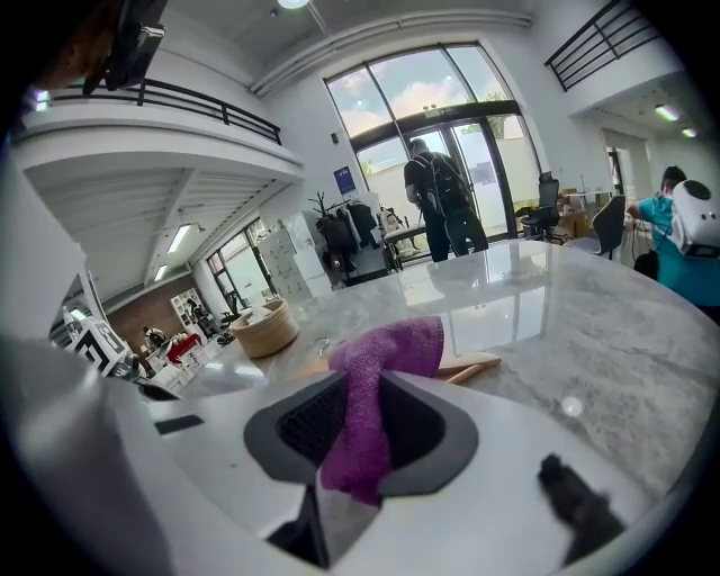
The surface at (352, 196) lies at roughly 9.3 ft from the camera.
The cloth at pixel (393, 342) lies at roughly 0.4 ft from the camera.
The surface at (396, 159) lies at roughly 8.8 ft from the camera.
